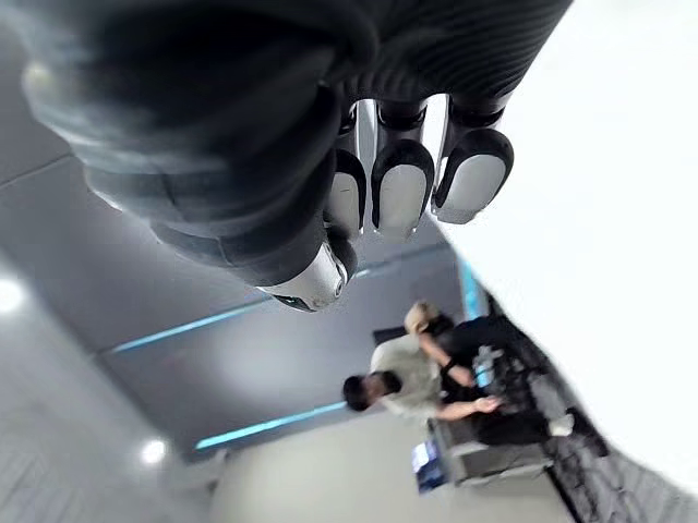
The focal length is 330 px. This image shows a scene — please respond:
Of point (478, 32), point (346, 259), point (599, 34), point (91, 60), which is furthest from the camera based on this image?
point (599, 34)

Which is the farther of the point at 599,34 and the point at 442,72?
the point at 599,34

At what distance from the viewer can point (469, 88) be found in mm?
83

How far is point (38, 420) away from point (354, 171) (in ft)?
9.73

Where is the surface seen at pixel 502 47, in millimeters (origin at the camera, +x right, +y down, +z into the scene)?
(33, -47, 68)

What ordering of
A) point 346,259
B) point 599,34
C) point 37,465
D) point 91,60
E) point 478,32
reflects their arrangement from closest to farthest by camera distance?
point 91,60
point 478,32
point 346,259
point 599,34
point 37,465

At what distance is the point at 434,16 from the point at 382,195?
7.0 centimetres

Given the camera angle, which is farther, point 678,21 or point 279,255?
point 678,21

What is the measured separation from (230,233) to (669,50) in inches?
10.31

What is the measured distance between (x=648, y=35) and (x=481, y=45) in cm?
21.7

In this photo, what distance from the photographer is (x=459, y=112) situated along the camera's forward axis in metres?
0.10

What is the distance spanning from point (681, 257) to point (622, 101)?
0.365 ft

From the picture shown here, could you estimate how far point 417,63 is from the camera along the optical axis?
0.07m

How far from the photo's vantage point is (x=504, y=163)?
109 millimetres

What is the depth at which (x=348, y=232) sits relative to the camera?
5.26 inches

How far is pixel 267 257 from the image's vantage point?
0.256 ft

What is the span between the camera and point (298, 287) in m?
0.10

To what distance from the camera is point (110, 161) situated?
0.06m

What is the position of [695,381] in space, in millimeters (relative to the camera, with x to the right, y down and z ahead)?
(259, 79, 234)

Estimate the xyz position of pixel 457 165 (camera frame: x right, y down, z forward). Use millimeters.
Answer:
(40, -38, 114)

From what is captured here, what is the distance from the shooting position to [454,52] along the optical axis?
68 mm

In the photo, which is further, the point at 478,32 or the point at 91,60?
the point at 478,32

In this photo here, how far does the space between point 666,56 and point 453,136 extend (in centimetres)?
17.9
